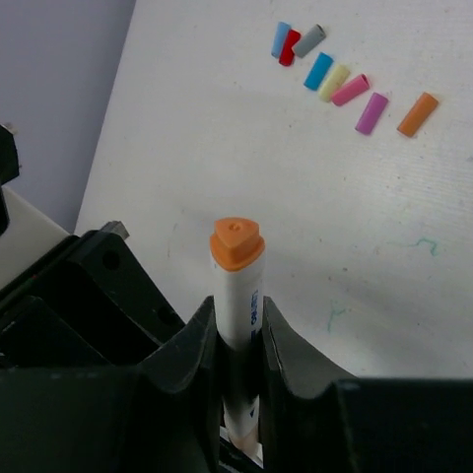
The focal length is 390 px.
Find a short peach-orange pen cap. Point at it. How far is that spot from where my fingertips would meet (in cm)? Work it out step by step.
Where the fingertips would meet: pixel (239, 289), depth ≈ 14.9 cm
Short peach-orange pen cap: pixel (236, 241), depth ≈ 9.4 cm
Forward = object depth - fingertip depth = 9.4 - 14.9 = -5.5 cm
Right of the fingertips ≈ 0.0 cm
Down from the fingertips ≈ -1.8 cm
Distance = √(forward² + right² + down²) = √((-5.5)² + 0.0² + (-1.8)²) = 5.8 cm
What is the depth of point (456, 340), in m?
0.249
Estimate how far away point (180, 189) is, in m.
0.463
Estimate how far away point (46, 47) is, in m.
0.574
